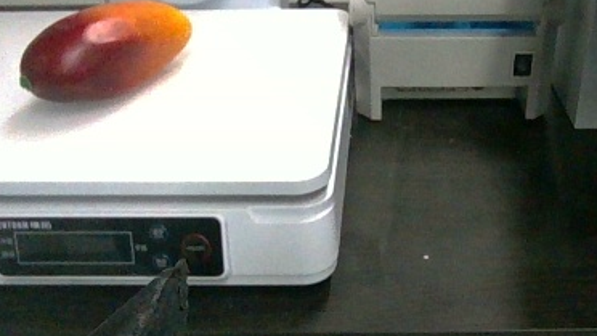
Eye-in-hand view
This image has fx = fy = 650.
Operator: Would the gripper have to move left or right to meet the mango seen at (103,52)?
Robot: left
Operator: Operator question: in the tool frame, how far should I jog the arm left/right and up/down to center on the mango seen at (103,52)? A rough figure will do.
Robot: 19 centimeters left / 9 centimeters down
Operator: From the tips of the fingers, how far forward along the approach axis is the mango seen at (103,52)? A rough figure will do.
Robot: 30 centimeters
